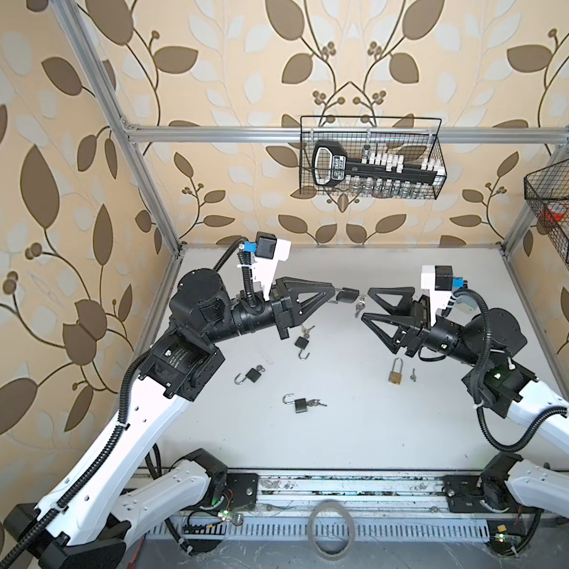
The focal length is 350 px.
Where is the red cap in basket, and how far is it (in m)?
(556, 212), 0.892 m
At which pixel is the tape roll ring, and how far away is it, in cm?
(330, 504), 74.2 cm
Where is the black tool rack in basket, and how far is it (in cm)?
(372, 171), 86.5 cm
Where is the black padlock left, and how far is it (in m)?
(252, 375), 0.932 m
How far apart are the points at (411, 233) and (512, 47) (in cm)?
57.1
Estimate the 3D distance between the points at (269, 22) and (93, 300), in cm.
75.9
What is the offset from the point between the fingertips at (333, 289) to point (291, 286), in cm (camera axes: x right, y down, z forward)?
-6.2, -0.6, -3.6
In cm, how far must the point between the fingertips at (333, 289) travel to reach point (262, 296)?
11.4
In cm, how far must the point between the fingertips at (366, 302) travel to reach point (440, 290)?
12.3
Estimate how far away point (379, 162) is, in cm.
84.0
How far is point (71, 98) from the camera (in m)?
0.776
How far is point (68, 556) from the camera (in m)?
0.357
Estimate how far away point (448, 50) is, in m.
0.802
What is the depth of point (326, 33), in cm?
77.7
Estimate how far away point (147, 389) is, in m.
0.441
